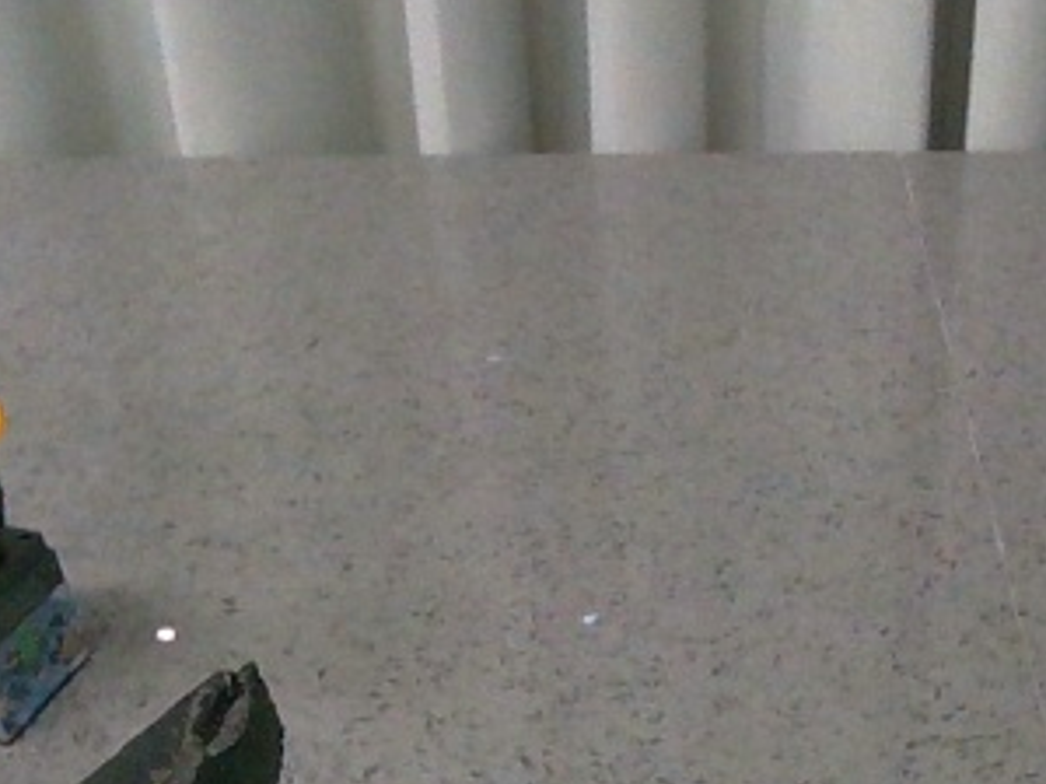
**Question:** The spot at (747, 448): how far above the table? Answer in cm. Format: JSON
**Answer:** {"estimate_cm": 0.0}

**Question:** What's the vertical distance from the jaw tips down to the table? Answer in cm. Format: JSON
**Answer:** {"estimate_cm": 15.7}

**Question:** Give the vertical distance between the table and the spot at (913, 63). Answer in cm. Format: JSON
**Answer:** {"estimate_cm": 3.5}

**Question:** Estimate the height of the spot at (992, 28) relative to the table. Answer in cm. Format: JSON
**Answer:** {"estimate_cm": 5.2}

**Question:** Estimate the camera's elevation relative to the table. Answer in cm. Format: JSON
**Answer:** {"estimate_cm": 22.6}

